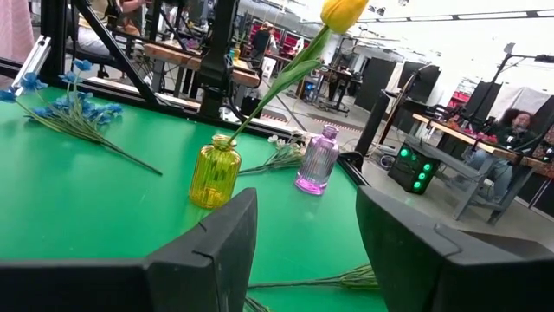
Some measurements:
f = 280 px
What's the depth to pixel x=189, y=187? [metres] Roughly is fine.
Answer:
Somewhere near 0.43 m.
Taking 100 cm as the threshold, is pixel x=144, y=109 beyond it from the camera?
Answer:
Nope
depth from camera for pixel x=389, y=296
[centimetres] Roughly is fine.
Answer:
Estimated at 8 cm.
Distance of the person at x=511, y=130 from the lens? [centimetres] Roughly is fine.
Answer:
Roughly 304 cm from the viewpoint.
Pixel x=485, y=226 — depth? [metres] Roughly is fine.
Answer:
3.17 m from the camera.
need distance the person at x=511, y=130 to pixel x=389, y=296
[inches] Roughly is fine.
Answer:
I'd say 155 in.
